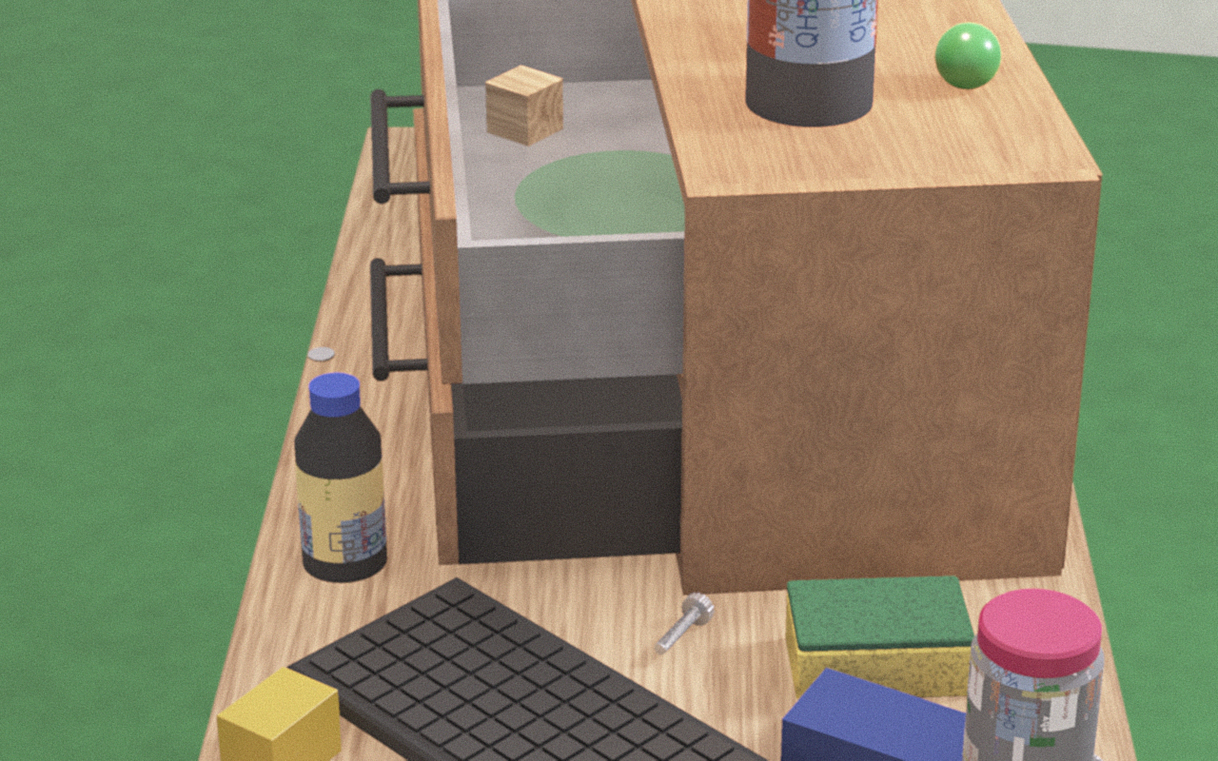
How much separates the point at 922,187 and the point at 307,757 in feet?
1.51

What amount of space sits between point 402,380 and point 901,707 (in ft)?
1.69

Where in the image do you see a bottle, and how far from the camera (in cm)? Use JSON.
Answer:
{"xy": [340, 484], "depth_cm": 157.7}

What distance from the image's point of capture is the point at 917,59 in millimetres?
1639

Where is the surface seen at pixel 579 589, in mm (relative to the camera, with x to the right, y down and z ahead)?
(-17, 126, 1605)

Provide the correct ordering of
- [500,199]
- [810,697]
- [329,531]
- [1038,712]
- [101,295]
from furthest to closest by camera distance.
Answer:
[101,295] → [500,199] → [329,531] → [810,697] → [1038,712]

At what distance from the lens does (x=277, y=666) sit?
5.042ft

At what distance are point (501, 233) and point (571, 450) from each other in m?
0.20

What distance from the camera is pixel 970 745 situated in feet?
4.46

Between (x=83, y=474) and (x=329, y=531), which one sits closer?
(x=329, y=531)

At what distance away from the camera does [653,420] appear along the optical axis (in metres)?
1.74

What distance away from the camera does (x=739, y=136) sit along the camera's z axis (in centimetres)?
154.0

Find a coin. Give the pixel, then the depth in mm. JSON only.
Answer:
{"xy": [321, 354], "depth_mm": 1857}

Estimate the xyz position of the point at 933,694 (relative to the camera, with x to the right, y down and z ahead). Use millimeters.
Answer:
(183, 177, 1505)

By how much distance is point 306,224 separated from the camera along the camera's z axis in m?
4.05

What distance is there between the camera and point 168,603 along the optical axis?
3.16m

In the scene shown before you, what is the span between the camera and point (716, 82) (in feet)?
5.28

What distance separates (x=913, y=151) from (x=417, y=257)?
0.57 m

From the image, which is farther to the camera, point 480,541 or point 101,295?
point 101,295
